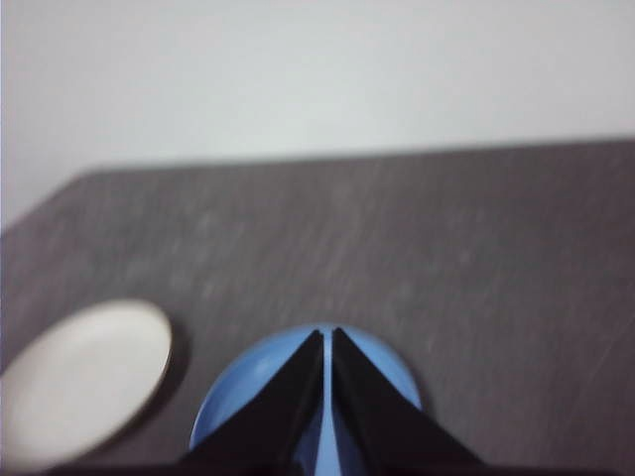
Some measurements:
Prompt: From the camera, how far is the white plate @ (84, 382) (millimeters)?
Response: 483 mm, roughly.

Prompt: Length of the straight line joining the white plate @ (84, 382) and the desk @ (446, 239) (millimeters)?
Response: Around 446 mm.

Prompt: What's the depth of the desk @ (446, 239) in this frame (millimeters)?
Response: 563 mm, roughly.

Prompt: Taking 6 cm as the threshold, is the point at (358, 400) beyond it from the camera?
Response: yes

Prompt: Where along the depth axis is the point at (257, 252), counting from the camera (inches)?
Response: I'd say 24.6 in.

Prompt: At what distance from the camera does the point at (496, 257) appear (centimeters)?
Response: Depth: 52.1 cm.

